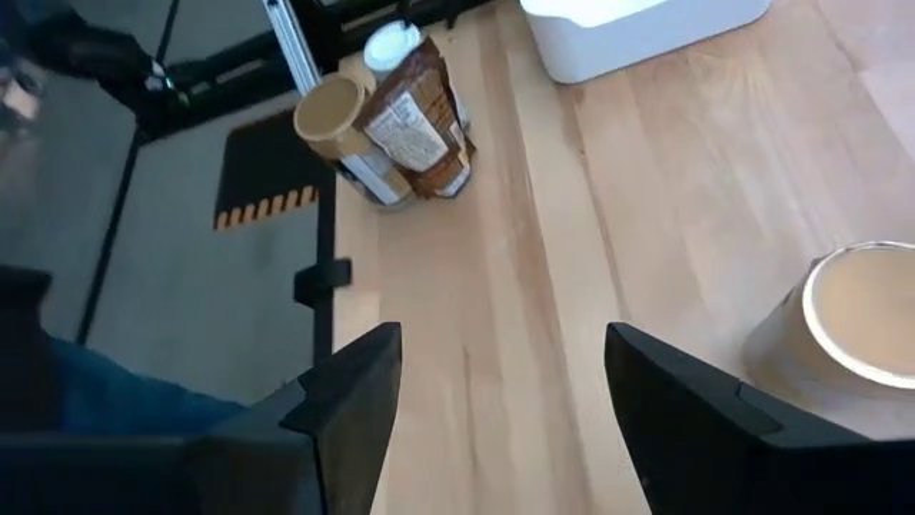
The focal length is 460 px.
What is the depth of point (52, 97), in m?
2.713
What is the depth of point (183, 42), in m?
2.349
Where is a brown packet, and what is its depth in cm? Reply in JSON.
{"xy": [415, 116], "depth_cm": 32.4}
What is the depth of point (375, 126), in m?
0.313
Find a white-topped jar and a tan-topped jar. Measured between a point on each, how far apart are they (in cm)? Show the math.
White-topped jar: pixel (389, 42), depth ≈ 33.2 cm
Tan-topped jar: pixel (858, 315), depth ≈ 17.7 cm
Difference in the image plane ≈ 27.1 cm
Depth difference = 33.2 − 17.7 = 15.5 cm
Distance = √(difference in the image plane² + depth difference²) = √(27.1² + 15.5²) = 31.2 cm
